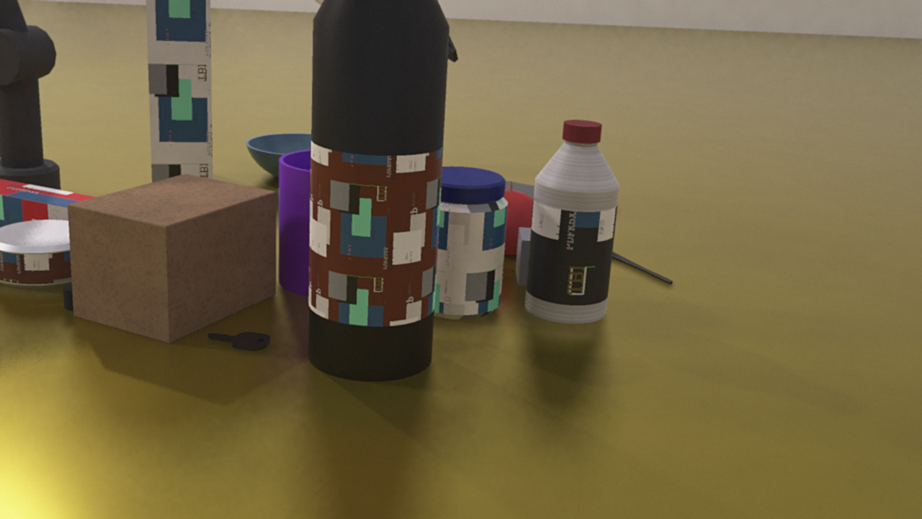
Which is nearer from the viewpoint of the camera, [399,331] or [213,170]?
[399,331]

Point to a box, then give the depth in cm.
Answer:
(172, 254), 72.6 cm

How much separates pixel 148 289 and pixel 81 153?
624 mm

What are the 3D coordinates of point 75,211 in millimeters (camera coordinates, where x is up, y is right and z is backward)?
(35, -278, -750)

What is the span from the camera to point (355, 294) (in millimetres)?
681

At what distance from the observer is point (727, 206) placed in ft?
4.010

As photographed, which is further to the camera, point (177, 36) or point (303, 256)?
point (177, 36)

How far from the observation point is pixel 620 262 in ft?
3.240

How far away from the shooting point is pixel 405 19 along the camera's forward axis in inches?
24.95

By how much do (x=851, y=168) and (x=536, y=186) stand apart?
82.7 centimetres

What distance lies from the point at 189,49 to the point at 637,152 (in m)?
0.668

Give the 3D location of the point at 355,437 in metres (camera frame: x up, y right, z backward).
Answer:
(-0.107, -0.063, -0.623)

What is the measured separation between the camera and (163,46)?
111.0 centimetres

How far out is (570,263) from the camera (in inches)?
31.95

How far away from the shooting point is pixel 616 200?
0.817 meters

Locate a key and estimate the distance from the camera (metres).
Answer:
(244, 340), 0.745 metres

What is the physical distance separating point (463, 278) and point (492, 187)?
0.074 meters

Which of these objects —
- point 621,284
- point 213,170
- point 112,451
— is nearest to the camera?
point 112,451

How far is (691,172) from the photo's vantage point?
1.389 meters
